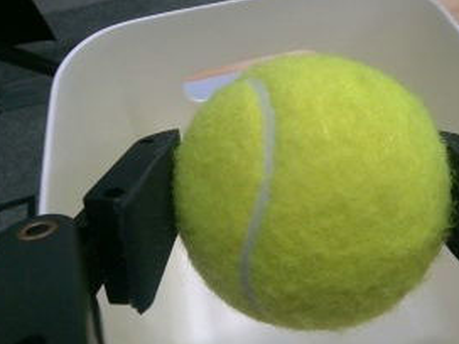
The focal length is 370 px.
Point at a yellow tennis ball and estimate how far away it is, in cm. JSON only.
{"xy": [313, 191], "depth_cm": 7.5}
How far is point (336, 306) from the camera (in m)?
0.083
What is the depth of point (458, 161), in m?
0.096
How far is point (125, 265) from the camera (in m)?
0.079
